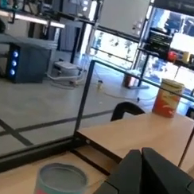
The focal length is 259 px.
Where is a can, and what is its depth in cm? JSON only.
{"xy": [60, 185], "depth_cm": 31.7}
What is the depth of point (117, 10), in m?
3.961
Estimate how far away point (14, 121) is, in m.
2.445
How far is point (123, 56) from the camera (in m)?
4.482
